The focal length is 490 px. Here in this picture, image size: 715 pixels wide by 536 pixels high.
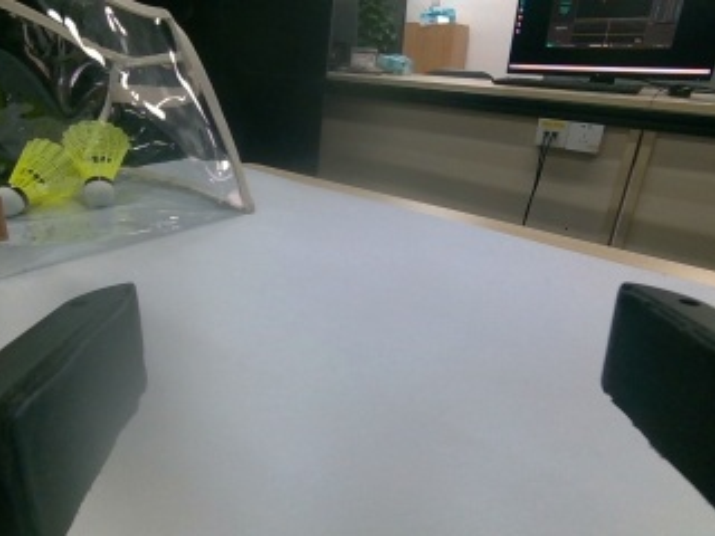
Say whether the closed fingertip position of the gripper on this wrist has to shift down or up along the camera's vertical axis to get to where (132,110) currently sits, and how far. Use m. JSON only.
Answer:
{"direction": "up", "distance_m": 0.152}

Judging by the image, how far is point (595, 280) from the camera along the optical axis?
0.386 m

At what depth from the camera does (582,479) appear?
20.0 centimetres

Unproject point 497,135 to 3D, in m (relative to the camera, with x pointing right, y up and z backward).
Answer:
(0.362, 0.347, -1.287)

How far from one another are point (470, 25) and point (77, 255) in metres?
2.346

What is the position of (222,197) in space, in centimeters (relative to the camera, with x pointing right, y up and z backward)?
(-13.9, 7.2, -49.0)

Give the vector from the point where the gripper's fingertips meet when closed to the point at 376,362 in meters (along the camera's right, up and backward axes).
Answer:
(0.008, -0.045, -0.151)

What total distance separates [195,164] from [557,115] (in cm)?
99.5

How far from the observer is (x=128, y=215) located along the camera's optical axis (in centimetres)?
43.8

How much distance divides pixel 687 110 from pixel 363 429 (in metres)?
1.149

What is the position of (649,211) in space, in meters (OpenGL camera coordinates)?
(0.677, 0.133, -1.165)

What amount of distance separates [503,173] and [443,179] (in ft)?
0.560

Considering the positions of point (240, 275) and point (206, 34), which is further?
point (206, 34)

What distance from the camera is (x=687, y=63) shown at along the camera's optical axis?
130.0 cm

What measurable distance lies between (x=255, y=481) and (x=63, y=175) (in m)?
0.367

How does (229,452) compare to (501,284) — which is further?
(501,284)

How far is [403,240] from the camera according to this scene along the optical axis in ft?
1.439

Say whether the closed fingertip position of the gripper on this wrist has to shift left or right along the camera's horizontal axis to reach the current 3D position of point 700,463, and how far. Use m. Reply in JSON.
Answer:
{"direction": "right", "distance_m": 0.048}

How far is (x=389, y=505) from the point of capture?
0.181 meters

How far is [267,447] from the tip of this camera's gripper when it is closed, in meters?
0.120

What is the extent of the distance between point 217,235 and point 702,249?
1148 mm

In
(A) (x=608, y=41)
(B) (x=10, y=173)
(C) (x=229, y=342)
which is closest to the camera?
(C) (x=229, y=342)

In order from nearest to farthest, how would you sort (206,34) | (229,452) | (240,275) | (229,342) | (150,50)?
(229,452) → (229,342) → (240,275) → (150,50) → (206,34)

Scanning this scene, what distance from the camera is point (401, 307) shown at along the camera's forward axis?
32.5 centimetres

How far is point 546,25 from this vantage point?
1423 mm

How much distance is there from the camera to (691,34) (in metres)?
1.274

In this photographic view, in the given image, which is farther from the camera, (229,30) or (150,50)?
(229,30)
